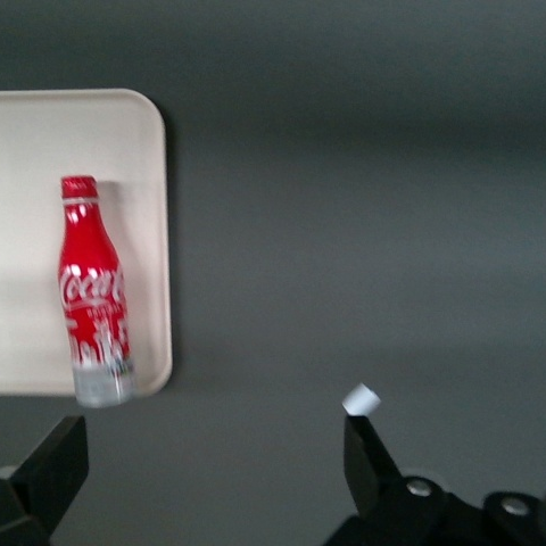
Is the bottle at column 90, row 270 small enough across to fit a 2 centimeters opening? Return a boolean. false
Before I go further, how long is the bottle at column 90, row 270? about 19.0 centimeters
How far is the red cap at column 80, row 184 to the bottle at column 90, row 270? about 6.8 centimeters
